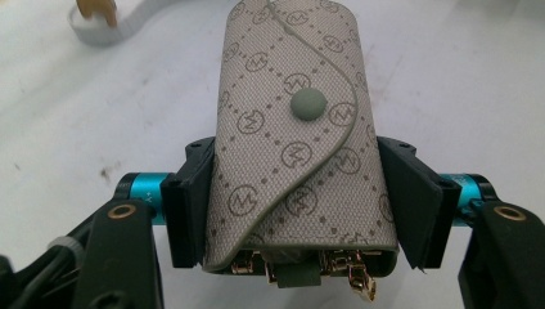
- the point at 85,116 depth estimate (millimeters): 191
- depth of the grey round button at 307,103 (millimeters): 75
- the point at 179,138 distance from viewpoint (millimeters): 177
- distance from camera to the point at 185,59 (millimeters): 216
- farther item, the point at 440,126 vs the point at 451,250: point at 440,126
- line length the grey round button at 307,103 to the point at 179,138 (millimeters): 124
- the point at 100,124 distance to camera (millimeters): 186
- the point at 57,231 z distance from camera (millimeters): 149
